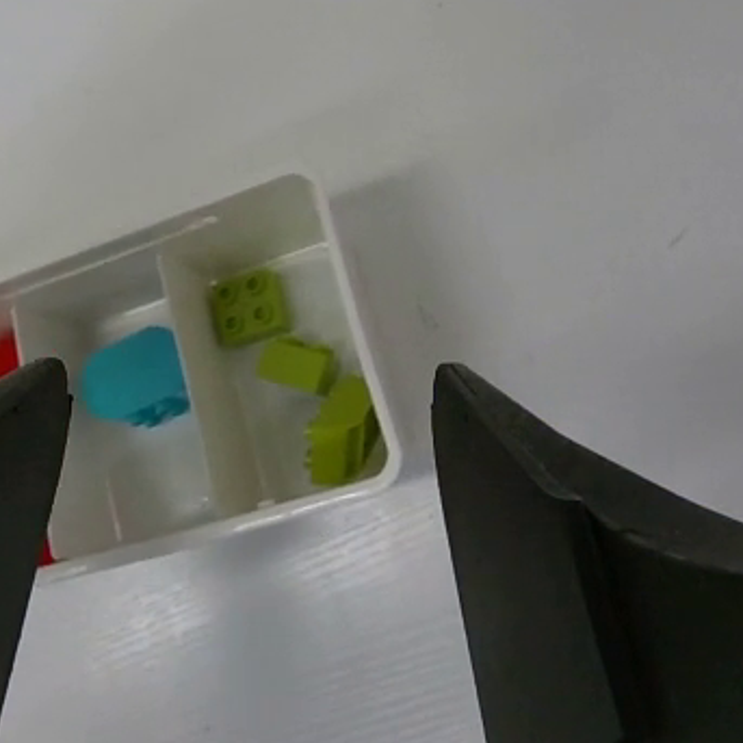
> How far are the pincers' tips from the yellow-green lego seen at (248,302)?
28.4 cm
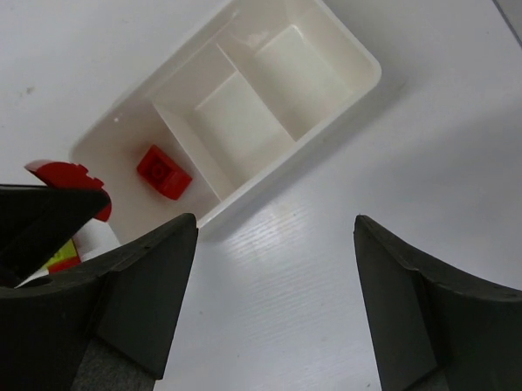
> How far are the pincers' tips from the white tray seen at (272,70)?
26.7 cm
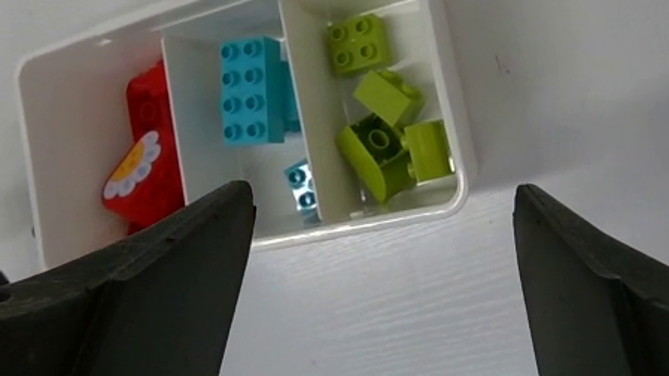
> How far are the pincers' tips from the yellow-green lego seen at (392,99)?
19.2 cm
